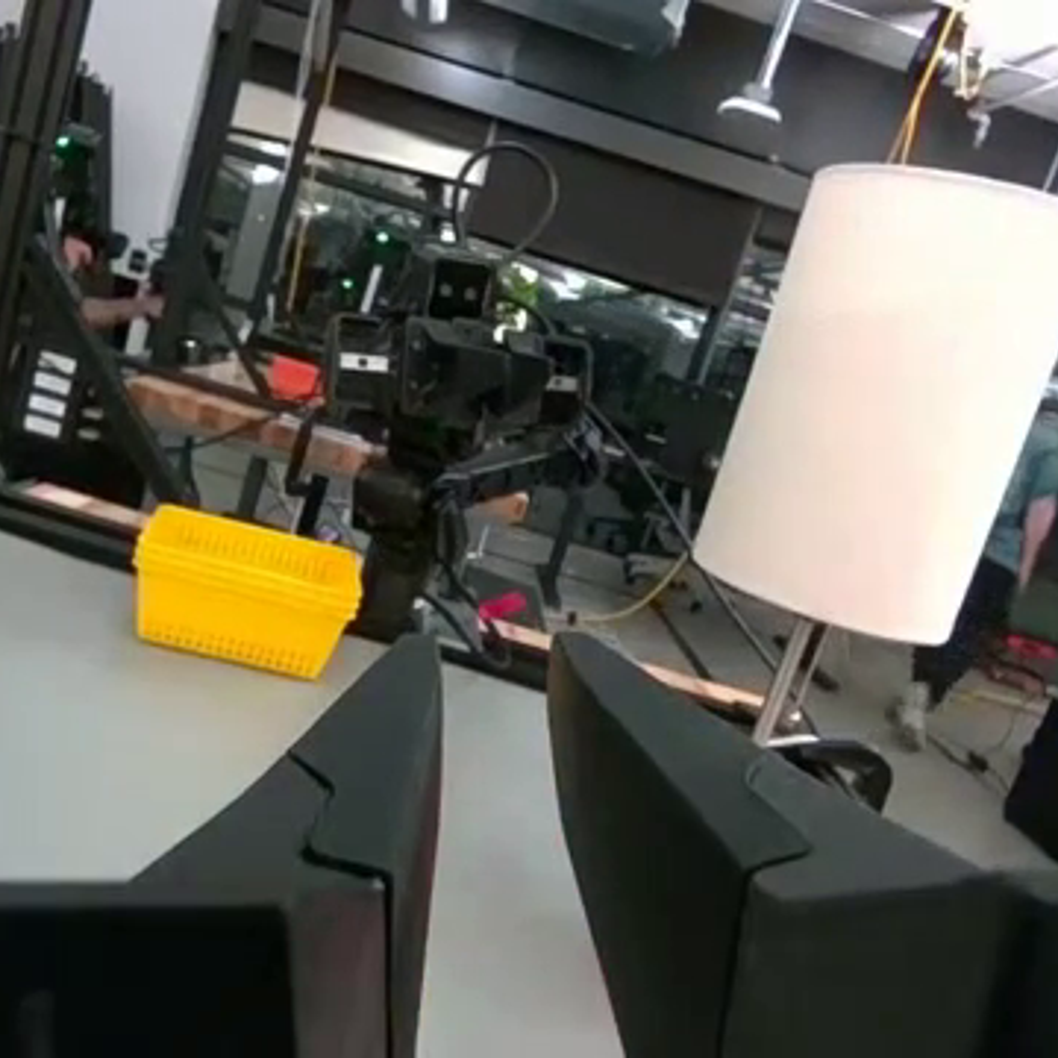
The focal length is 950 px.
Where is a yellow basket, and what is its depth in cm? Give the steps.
Position in the image: (245, 589)
Endpoints: (136, 567), (347, 619)
Span in the image = sqrt((347 - 136)**2 + (619 - 567)**2) = 217 px
True span ~ 14.4 cm
Distance = focal length * true span / span in the image = 950 * 14.4 / 217 = 63.0 cm
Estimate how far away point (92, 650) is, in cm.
60.7
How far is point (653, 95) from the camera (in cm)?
354.3
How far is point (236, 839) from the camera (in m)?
0.062
